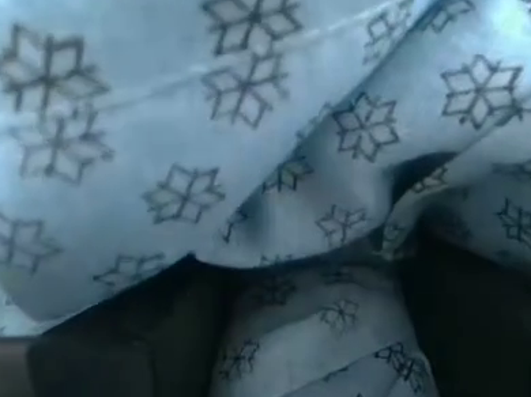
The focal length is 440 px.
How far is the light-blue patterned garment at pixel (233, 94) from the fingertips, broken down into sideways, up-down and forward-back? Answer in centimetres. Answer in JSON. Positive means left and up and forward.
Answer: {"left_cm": 1.7, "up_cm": 4.5, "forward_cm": -3.7}
